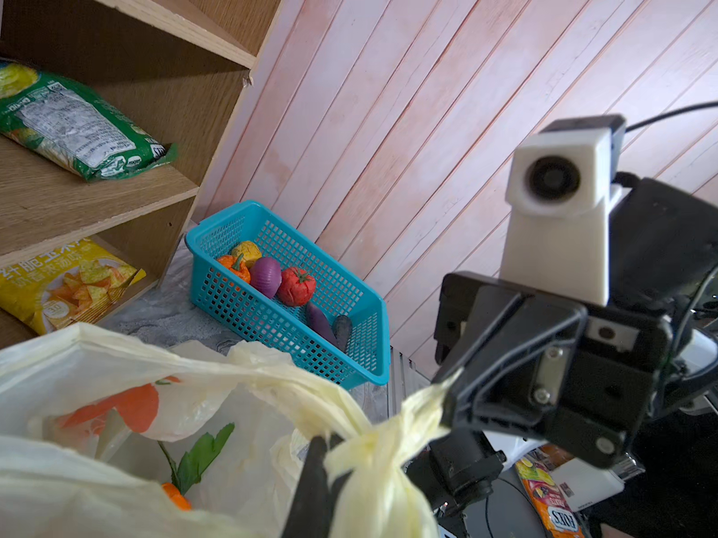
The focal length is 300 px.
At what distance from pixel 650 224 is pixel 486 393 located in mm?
145

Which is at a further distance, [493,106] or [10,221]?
[493,106]

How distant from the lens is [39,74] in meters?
0.229

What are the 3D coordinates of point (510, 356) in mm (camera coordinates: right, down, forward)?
(63, 35, 135)

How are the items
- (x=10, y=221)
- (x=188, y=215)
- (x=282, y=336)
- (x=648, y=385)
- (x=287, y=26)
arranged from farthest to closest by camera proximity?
(x=287, y=26) > (x=282, y=336) > (x=188, y=215) > (x=10, y=221) > (x=648, y=385)

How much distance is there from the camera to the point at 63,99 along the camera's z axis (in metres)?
0.232

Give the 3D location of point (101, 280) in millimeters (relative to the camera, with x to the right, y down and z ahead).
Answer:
(-301, 13, 321)

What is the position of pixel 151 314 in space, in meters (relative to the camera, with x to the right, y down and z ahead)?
(-0.286, 0.059, 0.384)

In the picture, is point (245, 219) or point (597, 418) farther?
point (245, 219)

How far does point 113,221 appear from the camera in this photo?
236 mm

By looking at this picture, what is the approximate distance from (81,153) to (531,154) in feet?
1.023

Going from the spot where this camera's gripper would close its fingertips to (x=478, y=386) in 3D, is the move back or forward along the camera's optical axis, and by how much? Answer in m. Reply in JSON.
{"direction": "forward", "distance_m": 0.036}

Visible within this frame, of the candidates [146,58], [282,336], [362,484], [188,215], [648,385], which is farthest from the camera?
[282,336]

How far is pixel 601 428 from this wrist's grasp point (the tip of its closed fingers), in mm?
135

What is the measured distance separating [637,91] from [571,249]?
1.978ft

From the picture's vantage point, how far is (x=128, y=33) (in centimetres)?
29.9

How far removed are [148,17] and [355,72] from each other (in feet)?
1.526

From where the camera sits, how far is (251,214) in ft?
1.927

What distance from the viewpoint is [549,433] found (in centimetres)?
16.1

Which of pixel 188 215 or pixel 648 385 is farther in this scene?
pixel 188 215

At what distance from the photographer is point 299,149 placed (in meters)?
0.616

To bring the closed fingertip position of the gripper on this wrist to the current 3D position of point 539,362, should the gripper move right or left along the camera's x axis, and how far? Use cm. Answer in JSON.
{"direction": "right", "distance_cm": 9.8}

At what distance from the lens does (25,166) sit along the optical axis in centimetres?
20.9

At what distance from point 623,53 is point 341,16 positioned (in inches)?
18.35

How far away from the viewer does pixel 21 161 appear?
21.0cm

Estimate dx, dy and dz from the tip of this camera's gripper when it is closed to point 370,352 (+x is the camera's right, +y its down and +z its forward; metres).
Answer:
(0.029, 0.085, 0.441)

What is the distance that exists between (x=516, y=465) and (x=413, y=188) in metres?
0.607
